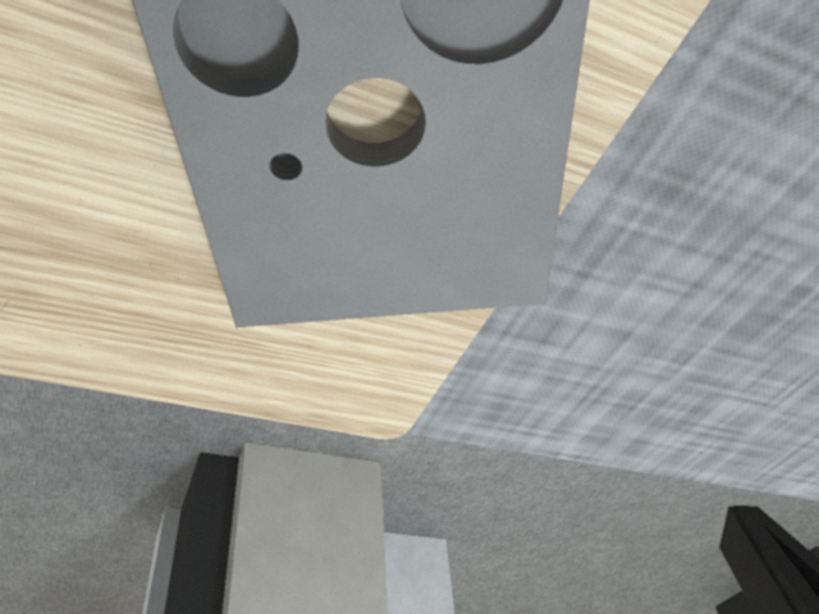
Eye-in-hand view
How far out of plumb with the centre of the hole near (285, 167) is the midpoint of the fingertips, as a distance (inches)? 1.4 inches
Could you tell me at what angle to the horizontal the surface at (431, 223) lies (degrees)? 0 degrees
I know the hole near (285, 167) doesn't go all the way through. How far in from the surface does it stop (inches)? 0.3 inches
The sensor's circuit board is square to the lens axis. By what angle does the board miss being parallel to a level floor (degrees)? 46 degrees
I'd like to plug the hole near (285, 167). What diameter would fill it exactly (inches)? 0.4 inches
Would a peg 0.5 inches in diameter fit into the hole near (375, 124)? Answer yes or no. yes
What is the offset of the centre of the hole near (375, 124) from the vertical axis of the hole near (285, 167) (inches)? 1.1 inches
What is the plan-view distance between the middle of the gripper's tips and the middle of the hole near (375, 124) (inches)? 0.8 inches
